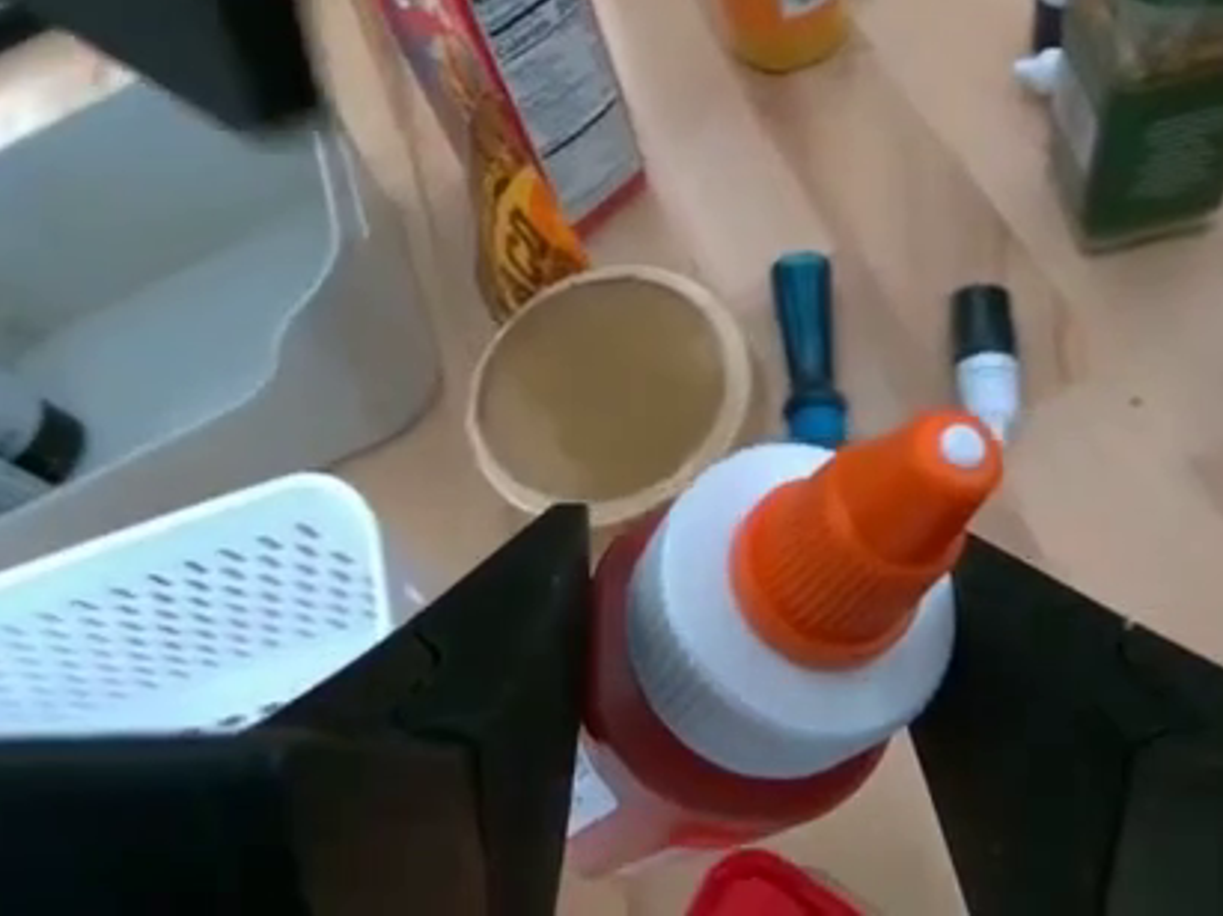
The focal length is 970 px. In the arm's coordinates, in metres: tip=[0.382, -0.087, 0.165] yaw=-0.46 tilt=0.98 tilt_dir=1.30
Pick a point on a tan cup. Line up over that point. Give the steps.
Tan cup: pixel (608, 394)
Spot straight below the gripper: (878, 823)
Gap right in the picture ~ -0.036 m
Gap up in the picture ~ 0.066 m
Picture right, in the arm's axes = (cos(yaw), sin(yaw)) = (cos(-0.46), sin(-0.46)) = (0.896, -0.444)
Picture up, in the arm's axes = (-sin(yaw), cos(yaw)) = (0.444, 0.896)
Move = gap right * picture right + gap up * picture up = -0.036 * (0.896, -0.444) + 0.066 * (0.444, 0.896) = (-0.003, 0.075) m
New position = tip + move = (0.382, -0.087) + (-0.003, 0.075) = (0.379, -0.012) m
Distance to move = sqrt((-0.003)**2 + 0.075**2) = 0.075 m
Already lined up (within 0.02 m)? 0.075 >= 0.02, so no
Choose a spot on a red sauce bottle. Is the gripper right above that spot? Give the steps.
Red sauce bottle: pixel (772, 623)
Spot straight below the gripper: (878, 823)
Gap right in the picture ~ 0.007 m (measured in the arm's xy plane; from this camera angle, the point appears left of the landing spot)
Gap up in the picture ~ -0.019 m (measured in the arm's xy plane; from this camera angle, the point appears above the landing spot)
Picture right, in the arm's axes = (cos(yaw), sin(yaw)) = (cos(-0.46), sin(-0.46)) = (0.896, -0.444)
Picture up, in the arm's axes = (-sin(yaw), cos(yaw)) = (0.444, 0.896)
Move = gap right * picture right + gap up * picture up = 0.007 * (0.896, -0.444) + (-0.019) * (0.444, 0.896) = (-0.002, -0.020) m
New position = tip + move = (0.382, -0.087) + (-0.002, -0.020) = (0.380, -0.107) m
Distance to move = sqrt((-0.002)**2 + (-0.020)**2) = 0.02010 m
Lined up (within 0.02 m)? 0.02010 >= 0.02, so no
